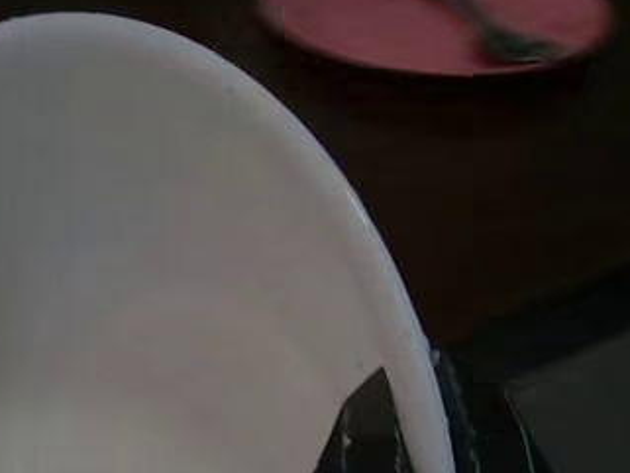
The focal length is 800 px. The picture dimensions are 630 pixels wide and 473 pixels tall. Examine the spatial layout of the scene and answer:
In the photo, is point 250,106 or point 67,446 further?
point 67,446

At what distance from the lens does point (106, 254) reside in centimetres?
13.2

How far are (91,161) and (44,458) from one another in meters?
0.056

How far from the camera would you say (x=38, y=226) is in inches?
5.30

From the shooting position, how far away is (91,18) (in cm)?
10.5

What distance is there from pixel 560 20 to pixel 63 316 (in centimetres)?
38.6

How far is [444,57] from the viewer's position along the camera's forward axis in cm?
43.6

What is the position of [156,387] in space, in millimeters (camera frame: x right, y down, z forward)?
(-26, 25, 133)

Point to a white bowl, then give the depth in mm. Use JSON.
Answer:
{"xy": [53, 405], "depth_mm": 143}

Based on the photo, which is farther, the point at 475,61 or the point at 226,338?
the point at 475,61

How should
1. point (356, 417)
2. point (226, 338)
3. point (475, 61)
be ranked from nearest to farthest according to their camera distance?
point (356, 417), point (226, 338), point (475, 61)

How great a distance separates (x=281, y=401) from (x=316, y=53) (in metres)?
0.341

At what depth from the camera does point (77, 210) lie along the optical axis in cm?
13.1

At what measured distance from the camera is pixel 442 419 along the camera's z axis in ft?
0.253

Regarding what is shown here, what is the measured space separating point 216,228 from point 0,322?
0.171 ft

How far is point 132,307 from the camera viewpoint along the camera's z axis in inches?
5.24

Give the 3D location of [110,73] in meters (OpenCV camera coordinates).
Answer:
(-0.027, -0.021, 0.108)

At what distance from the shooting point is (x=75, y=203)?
0.426ft
